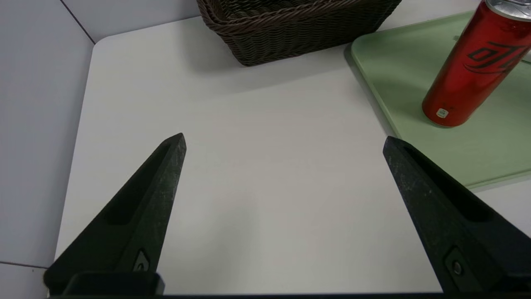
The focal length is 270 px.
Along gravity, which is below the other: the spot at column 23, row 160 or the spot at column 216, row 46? It's the spot at column 216, row 46.
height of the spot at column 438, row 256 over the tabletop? It's 202 millimeters up.
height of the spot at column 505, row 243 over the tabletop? It's 222 millimeters up.
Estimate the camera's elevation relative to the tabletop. It's 298 millimeters up.
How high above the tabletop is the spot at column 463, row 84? It's 75 millimeters up.
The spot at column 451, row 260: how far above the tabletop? It's 208 millimeters up.
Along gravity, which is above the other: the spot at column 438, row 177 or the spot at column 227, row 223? It's the spot at column 438, row 177.
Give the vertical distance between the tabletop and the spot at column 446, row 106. It's 38 millimeters up.
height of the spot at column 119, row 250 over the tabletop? Its height is 235 millimeters.
